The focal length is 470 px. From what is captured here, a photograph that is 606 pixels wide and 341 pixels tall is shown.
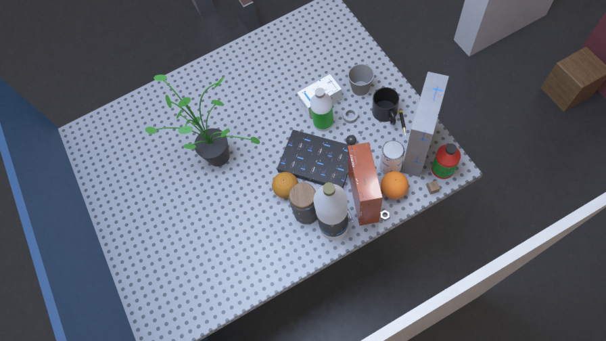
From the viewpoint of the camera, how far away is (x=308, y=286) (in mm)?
2220

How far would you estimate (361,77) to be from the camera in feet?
5.328

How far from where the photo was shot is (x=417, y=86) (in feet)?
8.542

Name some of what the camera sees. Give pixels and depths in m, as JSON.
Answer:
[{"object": "block", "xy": [433, 187], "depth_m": 1.430}, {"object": "box", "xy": [424, 123], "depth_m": 1.239}, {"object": "jar", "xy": [303, 203], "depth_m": 1.319}]

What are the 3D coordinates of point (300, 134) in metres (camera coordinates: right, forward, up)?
(-0.008, 1.549, 0.118)

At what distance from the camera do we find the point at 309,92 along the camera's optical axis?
1.565m

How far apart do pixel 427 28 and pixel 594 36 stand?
84.4cm

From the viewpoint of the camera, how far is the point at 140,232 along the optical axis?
4.908 ft

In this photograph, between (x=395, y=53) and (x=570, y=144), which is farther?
(x=395, y=53)

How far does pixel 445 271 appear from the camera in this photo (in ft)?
7.171

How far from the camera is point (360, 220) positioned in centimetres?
138.6

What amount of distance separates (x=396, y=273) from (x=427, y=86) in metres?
1.164

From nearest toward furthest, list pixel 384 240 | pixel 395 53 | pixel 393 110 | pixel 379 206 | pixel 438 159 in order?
pixel 379 206, pixel 438 159, pixel 393 110, pixel 384 240, pixel 395 53

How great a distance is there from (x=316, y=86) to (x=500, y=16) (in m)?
1.406

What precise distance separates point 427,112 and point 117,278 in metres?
1.030

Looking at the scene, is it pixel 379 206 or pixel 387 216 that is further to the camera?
pixel 387 216

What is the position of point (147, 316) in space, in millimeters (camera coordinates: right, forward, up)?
(-453, 1385, -427)

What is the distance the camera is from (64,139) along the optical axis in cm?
166.8
